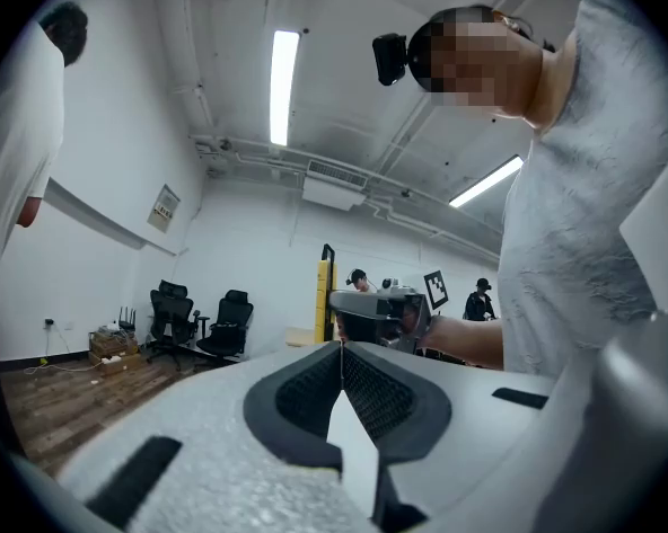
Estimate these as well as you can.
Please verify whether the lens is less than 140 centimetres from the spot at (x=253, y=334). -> No
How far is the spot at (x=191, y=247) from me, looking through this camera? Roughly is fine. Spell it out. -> Two hundred twenty-eight centimetres
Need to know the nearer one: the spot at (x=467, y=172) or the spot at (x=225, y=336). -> The spot at (x=225, y=336)
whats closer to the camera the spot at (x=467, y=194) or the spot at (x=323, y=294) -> The spot at (x=323, y=294)
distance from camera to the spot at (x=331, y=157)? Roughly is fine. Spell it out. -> Two hundred fifty centimetres
